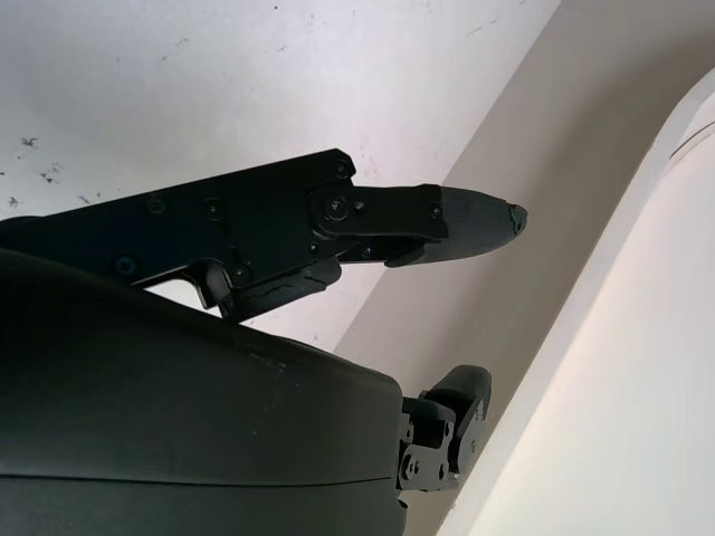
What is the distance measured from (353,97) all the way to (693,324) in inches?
22.04

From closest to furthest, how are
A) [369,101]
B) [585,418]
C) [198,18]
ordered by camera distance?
[198,18] < [369,101] < [585,418]

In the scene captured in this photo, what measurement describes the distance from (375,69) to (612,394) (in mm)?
516

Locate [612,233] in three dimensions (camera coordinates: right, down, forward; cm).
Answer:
(29.9, -4.3, 53.2)

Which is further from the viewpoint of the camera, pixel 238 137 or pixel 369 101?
pixel 369 101

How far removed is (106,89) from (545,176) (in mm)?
642

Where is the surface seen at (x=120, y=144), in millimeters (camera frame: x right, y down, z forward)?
(-137, -69, 240)

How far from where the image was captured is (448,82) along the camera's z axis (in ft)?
1.845

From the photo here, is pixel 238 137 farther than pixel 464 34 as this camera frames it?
No

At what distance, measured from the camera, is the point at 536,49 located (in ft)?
2.518

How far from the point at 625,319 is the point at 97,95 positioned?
0.644 metres

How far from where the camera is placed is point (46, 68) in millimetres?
196

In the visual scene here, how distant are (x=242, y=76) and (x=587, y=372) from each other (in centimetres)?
55.6

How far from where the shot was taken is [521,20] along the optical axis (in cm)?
67.3

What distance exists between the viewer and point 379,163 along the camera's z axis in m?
0.510

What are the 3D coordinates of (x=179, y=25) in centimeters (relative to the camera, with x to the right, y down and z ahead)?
(-10.2, -13.2, 23.5)

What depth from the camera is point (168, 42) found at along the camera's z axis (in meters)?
0.235

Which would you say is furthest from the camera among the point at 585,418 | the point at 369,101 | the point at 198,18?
the point at 585,418

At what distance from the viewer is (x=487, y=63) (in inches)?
25.23

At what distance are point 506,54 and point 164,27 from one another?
603 mm

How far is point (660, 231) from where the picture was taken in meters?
0.617

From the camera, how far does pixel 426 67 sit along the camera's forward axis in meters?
0.494

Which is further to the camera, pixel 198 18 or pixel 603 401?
pixel 603 401
